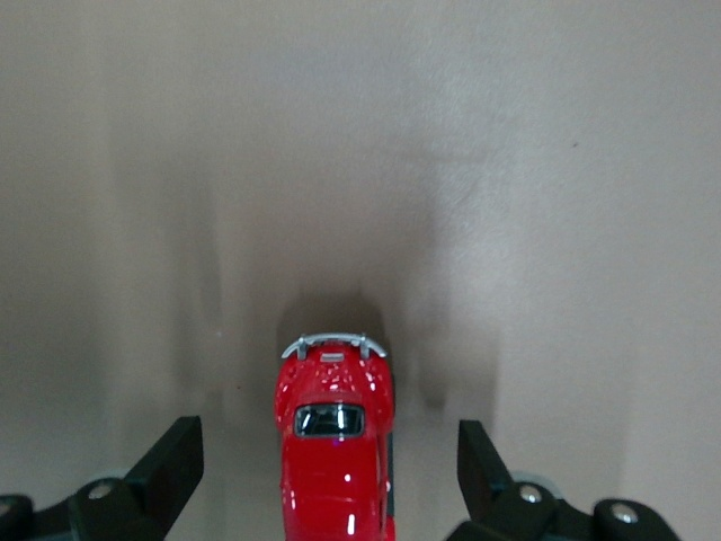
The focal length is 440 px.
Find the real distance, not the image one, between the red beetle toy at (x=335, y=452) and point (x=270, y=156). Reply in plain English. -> 11.1 cm or so.
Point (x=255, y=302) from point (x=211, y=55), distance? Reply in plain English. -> Best guess: 9.6 cm.
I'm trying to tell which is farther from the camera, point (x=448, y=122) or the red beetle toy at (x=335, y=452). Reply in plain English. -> The farther one is point (x=448, y=122).
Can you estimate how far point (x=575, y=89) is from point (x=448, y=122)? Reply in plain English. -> ~4.9 cm
